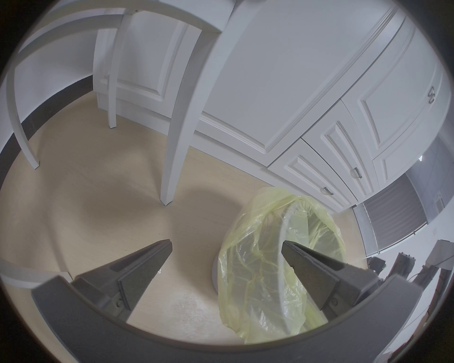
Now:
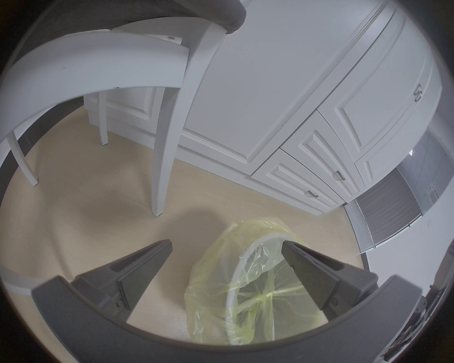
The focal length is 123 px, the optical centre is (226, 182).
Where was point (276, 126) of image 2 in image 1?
[299, 113]
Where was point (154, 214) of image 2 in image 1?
[163, 203]
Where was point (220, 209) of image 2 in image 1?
[235, 201]
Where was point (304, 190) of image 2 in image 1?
[320, 186]
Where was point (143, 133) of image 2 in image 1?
[155, 116]
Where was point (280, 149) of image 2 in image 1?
[301, 139]
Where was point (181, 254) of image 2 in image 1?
[191, 248]
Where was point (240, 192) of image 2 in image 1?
[255, 184]
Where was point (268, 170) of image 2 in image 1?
[286, 162]
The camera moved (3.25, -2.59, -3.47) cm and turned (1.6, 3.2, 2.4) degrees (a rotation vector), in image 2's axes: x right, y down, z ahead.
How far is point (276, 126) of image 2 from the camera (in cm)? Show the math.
In image 1: (299, 113)
Lens distortion: too large to triangulate
Estimated depth ≈ 35.8 cm
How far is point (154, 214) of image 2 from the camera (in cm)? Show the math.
In image 1: (163, 203)
Lens distortion: too large to triangulate
Estimated depth ≈ 32.6 cm
